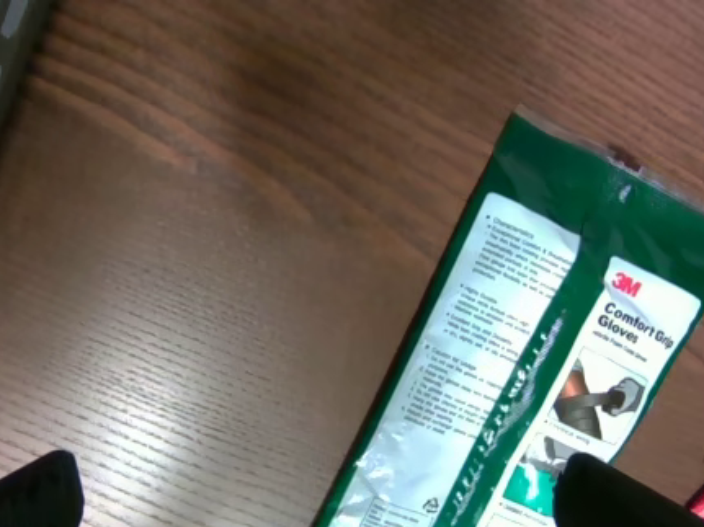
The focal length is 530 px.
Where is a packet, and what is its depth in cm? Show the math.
Pixel: (583, 263)
Edge pixels: (401, 344), (616, 451)
Size in pixels = √((616 - 401)² + (451 - 344)²) = 240 px
Actual size ≈ 12.6 cm
Distance from the camera = focal length × actual size / size in pixels = 530 × 12.6 / 240 = 27.8 cm
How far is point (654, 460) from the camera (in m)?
0.29
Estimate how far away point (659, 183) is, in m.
0.27
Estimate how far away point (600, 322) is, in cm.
25.7
